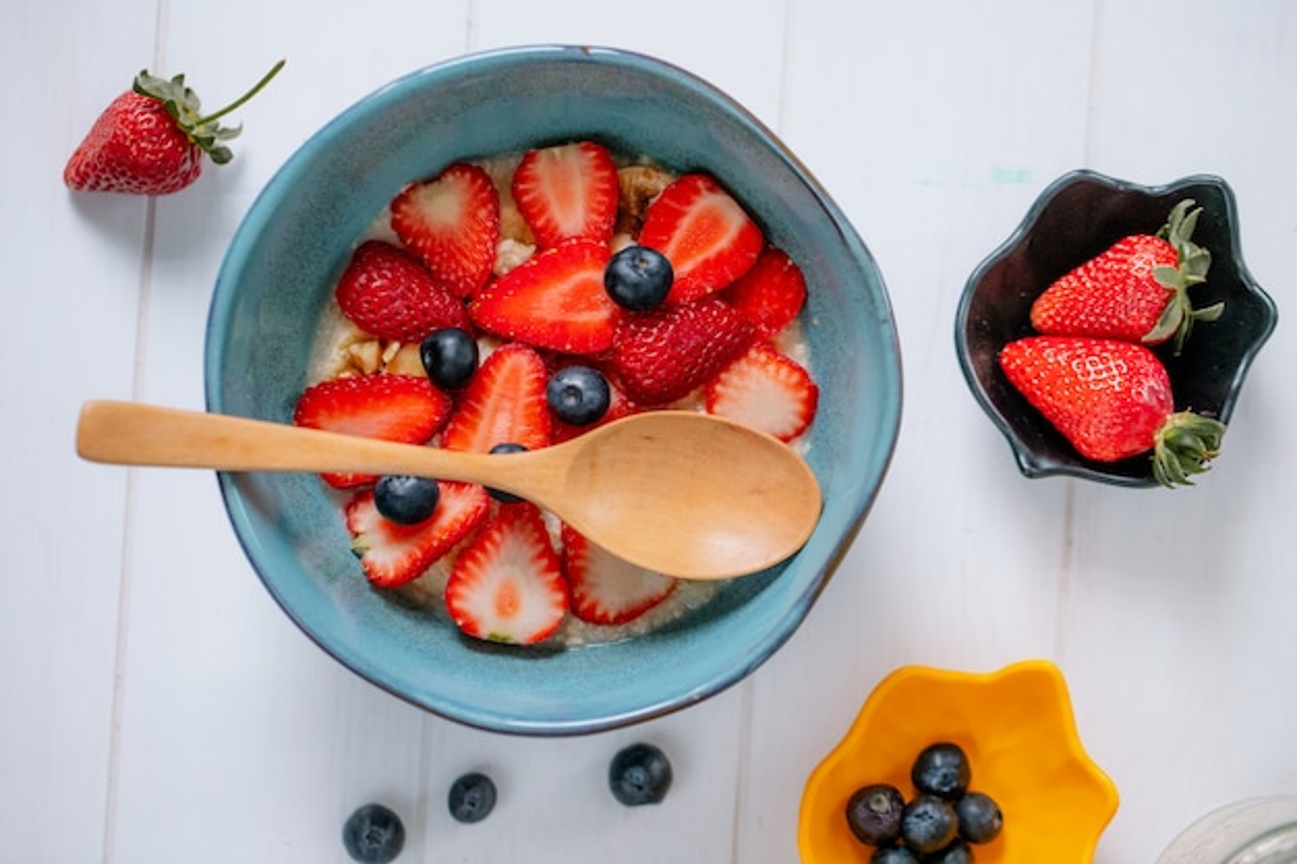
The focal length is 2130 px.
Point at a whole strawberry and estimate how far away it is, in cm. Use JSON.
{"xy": [152, 139], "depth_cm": 51.8}
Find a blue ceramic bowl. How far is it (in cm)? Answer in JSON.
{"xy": [311, 266], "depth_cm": 51.1}
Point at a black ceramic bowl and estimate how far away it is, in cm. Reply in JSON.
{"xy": [1072, 245], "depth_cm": 53.3}
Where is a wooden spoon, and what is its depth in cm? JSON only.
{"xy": [581, 477], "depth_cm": 49.3}
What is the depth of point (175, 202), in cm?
53.9
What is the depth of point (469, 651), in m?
0.514
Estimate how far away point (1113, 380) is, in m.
0.515
